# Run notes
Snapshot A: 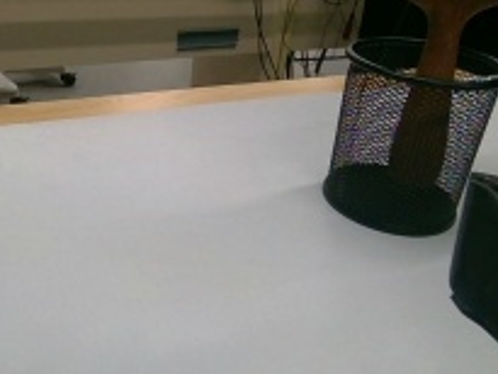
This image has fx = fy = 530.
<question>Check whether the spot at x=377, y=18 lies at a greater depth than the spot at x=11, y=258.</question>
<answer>Yes.</answer>
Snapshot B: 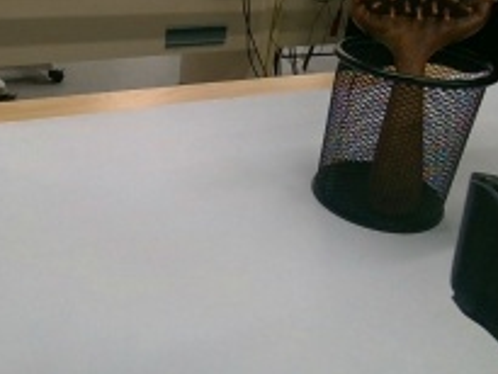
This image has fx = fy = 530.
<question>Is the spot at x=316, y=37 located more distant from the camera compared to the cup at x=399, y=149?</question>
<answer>Yes.</answer>
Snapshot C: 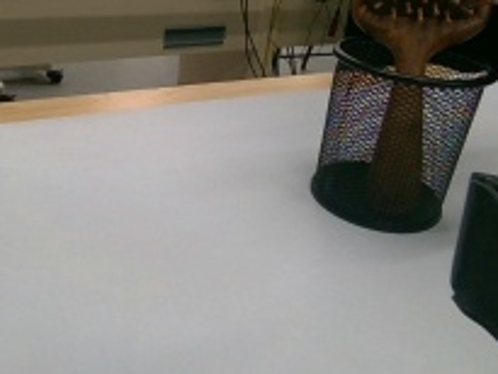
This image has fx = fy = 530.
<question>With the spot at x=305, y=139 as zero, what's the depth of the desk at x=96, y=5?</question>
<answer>37.7 inches.</answer>
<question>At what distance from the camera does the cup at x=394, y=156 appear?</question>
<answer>12.6 inches.</answer>
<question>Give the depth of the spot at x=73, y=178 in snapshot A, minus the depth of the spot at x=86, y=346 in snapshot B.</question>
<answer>4.7 inches.</answer>
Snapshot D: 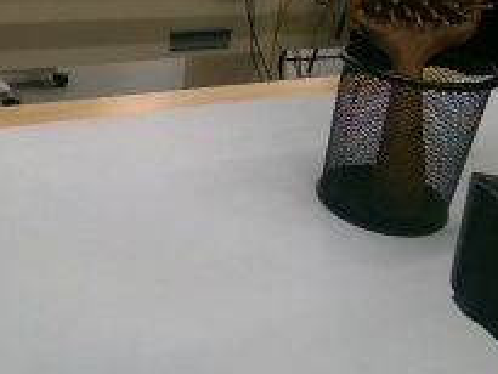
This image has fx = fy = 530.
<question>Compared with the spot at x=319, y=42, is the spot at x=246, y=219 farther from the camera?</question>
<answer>No.</answer>
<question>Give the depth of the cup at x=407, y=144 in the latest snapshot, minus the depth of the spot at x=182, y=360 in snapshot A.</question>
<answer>3.6 inches.</answer>
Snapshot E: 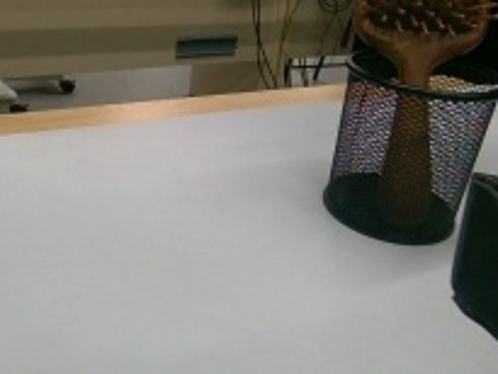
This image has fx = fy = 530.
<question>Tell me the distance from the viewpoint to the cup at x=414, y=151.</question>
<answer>12.5 inches.</answer>
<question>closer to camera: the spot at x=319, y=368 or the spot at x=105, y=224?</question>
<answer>The spot at x=319, y=368.</answer>
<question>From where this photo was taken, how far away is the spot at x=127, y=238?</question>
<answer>11.9 inches.</answer>
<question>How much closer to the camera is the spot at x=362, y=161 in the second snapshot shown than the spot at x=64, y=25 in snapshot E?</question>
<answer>41.0 inches.</answer>
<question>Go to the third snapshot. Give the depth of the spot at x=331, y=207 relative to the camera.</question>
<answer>13.8 inches.</answer>
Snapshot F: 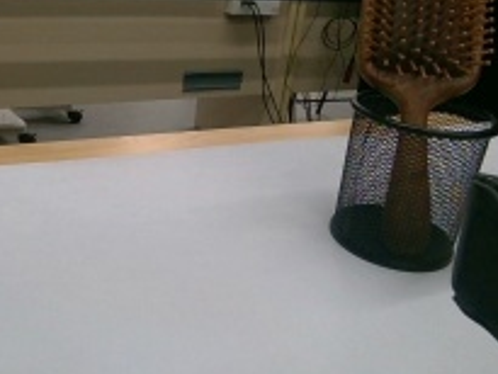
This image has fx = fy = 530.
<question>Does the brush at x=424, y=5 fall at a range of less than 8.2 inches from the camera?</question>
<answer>No.</answer>
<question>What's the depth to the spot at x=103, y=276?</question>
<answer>12.2 inches.</answer>
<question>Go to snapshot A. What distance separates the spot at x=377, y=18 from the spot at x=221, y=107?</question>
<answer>42.0 inches.</answer>
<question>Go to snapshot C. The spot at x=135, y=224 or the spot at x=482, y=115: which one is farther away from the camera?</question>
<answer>The spot at x=482, y=115.</answer>
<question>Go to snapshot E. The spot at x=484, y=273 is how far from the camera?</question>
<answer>3.7 inches.</answer>
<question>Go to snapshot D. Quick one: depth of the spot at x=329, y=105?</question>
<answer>21.1 inches.</answer>
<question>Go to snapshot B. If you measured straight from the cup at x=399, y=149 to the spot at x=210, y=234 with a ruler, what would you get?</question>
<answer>4.6 inches.</answer>
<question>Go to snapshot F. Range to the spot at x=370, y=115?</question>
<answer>13.6 inches.</answer>
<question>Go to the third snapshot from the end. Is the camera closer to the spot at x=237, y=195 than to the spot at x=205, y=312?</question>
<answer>No.</answer>
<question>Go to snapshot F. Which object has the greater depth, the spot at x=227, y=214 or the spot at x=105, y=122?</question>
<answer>The spot at x=105, y=122.</answer>
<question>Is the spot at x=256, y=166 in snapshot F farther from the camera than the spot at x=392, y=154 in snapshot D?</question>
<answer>Yes.</answer>
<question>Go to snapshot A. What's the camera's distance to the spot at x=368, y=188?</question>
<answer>13.2 inches.</answer>
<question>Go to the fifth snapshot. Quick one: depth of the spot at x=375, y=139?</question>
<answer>12.8 inches.</answer>
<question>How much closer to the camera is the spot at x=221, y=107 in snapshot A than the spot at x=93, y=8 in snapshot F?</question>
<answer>35.4 inches.</answer>
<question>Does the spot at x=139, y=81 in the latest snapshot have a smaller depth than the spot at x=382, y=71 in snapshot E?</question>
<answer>No.</answer>
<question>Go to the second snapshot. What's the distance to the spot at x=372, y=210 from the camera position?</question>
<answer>13.3 inches.</answer>
